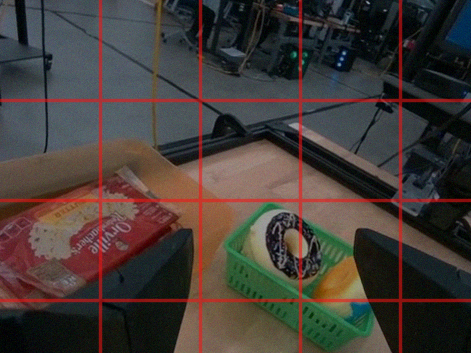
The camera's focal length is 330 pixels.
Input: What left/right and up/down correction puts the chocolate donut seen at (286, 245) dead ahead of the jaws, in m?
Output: 0.031 meters right and 0.111 meters down
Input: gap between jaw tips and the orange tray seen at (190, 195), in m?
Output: ~0.276 meters
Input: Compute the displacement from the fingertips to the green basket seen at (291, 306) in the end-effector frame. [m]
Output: 0.035 meters right, 0.158 meters down and 0.151 meters forward
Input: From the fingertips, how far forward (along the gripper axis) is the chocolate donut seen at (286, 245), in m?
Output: ~0.183 meters
